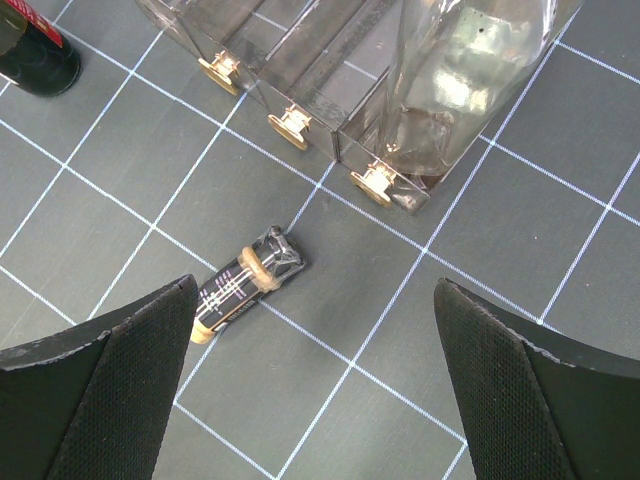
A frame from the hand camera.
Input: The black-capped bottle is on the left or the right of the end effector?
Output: left
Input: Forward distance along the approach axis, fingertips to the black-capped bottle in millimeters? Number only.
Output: 251
